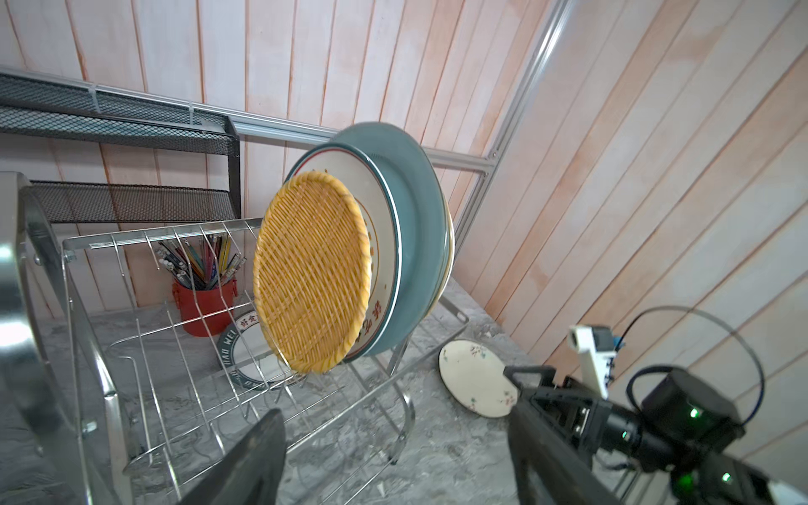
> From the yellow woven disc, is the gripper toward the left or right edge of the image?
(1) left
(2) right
2
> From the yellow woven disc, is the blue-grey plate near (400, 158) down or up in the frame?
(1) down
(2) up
2
